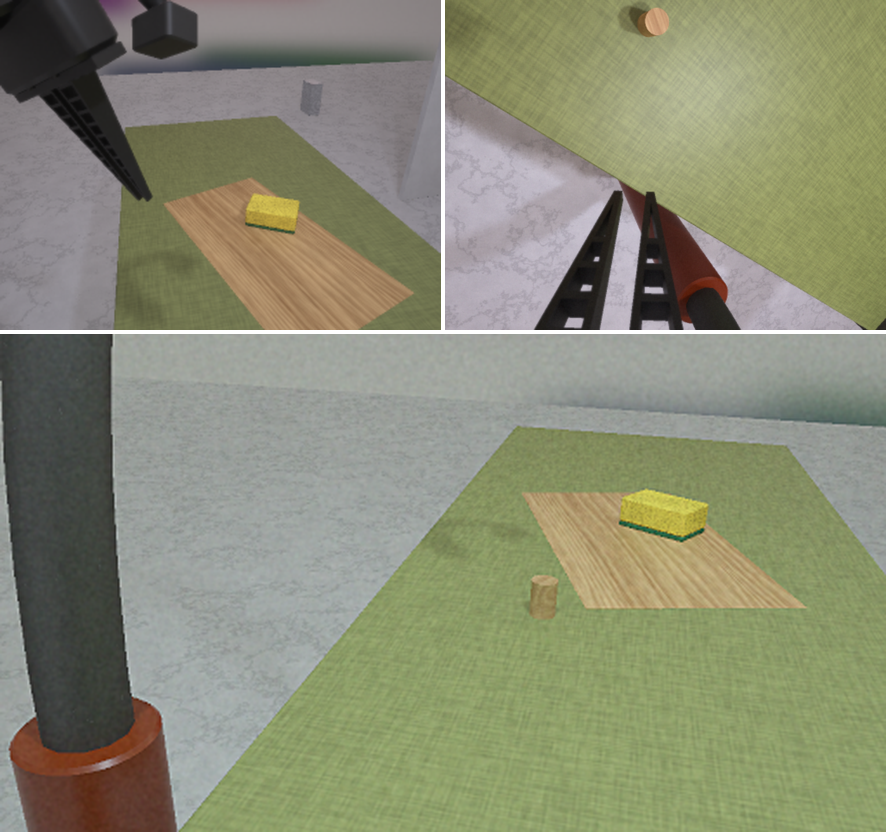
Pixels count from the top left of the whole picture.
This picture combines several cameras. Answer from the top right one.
finger-to-cylinder located at (653, 22) gap - 241 mm
